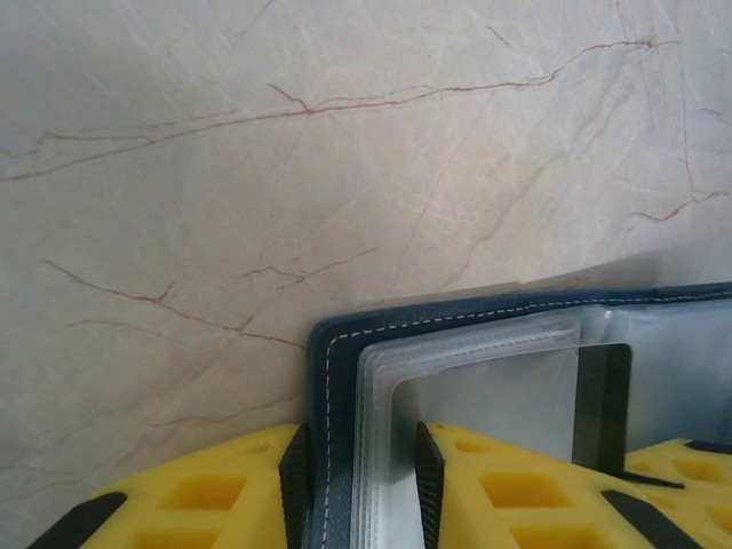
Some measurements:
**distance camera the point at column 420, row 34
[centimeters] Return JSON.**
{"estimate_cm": 8.2}

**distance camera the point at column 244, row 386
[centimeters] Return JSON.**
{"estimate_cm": 8.3}

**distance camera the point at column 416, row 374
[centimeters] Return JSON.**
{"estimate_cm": 9.1}

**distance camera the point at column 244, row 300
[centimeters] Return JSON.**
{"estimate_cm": 7.9}

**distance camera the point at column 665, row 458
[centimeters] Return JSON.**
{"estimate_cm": 12.2}

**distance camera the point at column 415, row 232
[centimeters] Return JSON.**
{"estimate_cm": 9.3}

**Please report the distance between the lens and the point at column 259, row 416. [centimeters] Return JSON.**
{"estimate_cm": 8.6}

